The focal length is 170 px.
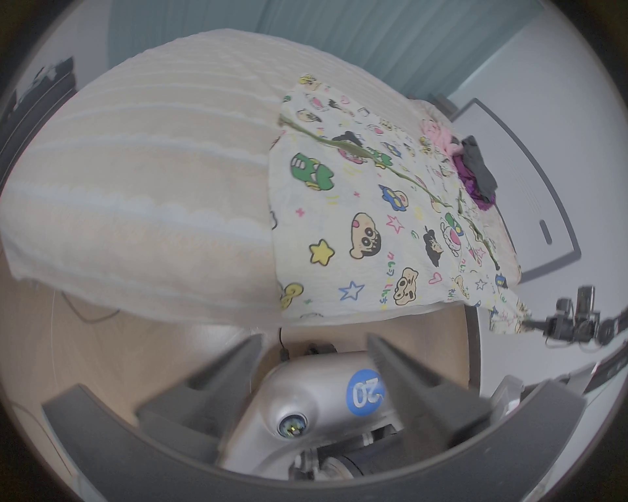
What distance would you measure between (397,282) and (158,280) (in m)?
0.229

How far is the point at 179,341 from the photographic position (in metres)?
0.370

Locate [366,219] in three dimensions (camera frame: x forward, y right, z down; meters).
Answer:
(0.170, 0.056, -0.032)

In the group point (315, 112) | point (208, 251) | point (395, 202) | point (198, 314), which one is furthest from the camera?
point (315, 112)

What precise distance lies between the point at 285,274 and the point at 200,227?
0.074 m

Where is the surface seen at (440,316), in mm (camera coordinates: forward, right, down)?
(809, 748, 384)

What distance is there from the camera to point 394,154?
277mm

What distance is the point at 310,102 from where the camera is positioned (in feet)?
0.780

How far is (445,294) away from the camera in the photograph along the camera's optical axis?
22.3 cm

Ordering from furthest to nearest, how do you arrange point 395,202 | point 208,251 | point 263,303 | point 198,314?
point 395,202
point 198,314
point 263,303
point 208,251

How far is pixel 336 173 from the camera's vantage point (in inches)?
6.99

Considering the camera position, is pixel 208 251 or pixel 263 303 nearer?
pixel 208 251

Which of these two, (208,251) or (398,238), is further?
(398,238)

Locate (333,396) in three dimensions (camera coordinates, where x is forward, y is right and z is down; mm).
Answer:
(246, 38, 262)

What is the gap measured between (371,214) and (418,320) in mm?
823

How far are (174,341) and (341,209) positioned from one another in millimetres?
556

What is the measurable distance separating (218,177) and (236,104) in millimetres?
149

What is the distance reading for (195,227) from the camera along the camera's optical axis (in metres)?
0.110

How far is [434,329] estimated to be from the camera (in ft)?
2.456

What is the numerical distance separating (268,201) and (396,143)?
34.8 cm

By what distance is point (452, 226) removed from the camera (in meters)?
0.270

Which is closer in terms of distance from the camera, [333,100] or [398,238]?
[398,238]

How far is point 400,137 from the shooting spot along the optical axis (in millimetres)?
340
